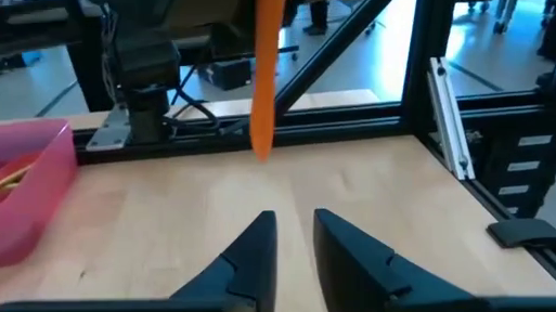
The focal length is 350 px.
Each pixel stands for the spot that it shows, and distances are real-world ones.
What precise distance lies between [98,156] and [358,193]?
333 mm

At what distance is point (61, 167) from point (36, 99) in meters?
3.37

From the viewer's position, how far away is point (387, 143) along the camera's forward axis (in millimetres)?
473

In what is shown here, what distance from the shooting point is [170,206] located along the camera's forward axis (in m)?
0.38

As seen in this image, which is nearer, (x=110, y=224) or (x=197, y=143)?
(x=110, y=224)

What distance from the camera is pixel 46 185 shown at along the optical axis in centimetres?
35.1

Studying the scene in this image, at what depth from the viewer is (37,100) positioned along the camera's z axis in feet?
10.01

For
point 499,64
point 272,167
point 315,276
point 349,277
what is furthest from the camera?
point 499,64

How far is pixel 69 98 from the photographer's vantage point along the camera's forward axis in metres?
3.08

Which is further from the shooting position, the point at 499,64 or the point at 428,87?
the point at 499,64

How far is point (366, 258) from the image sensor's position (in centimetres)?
7.3

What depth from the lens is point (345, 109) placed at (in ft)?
1.67

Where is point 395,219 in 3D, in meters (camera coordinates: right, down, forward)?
(0.114, 0.062, 0.348)

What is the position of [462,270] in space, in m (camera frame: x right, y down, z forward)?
(0.151, 0.094, 0.294)

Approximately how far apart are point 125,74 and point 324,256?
1.274ft

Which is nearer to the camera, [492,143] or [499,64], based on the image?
[492,143]

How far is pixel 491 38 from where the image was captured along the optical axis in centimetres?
366.6

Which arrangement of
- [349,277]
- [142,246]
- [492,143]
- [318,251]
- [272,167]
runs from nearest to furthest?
[349,277], [318,251], [142,246], [272,167], [492,143]

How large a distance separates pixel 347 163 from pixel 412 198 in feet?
0.30

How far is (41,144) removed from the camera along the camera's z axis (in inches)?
16.65

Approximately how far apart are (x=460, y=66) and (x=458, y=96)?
2.84m

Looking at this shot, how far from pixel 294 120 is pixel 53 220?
0.32 meters

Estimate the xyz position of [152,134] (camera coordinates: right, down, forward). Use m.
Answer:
(-0.168, -0.028, 0.461)
